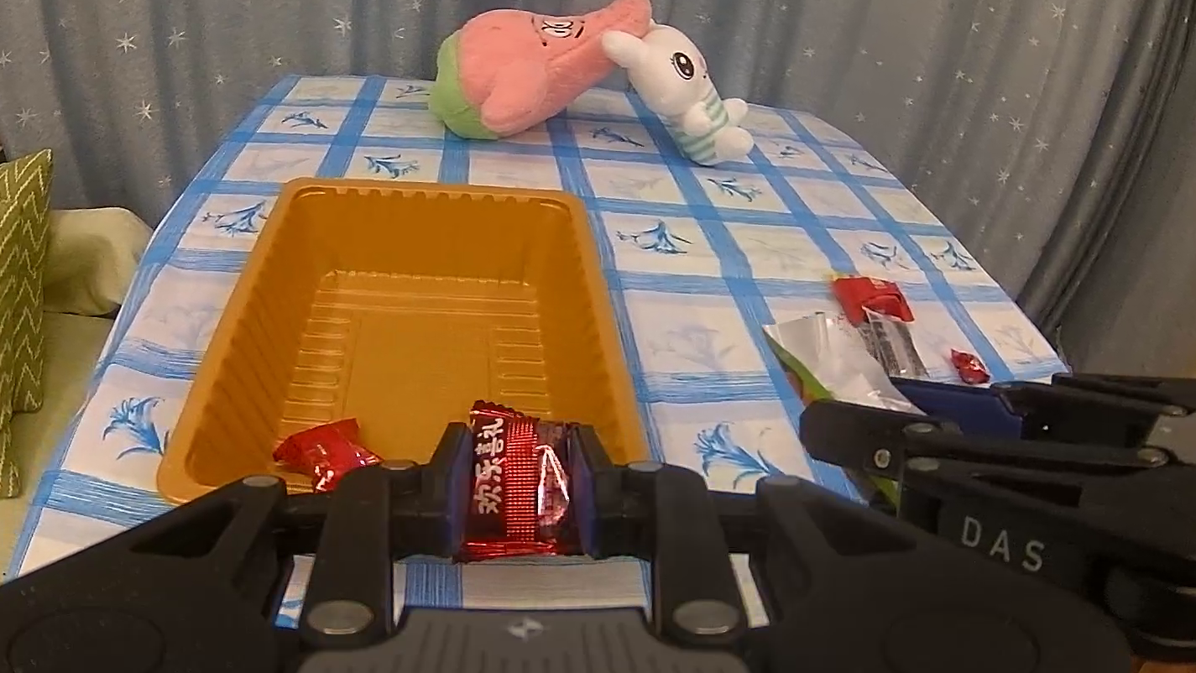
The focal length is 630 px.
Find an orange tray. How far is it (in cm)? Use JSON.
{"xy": [389, 305], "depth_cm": 42.4}
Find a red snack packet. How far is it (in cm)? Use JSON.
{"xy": [855, 294], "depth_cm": 46.4}
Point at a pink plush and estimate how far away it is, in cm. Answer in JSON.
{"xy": [519, 67], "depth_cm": 57.7}
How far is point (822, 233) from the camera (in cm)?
56.5
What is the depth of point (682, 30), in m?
0.820
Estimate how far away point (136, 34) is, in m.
0.721
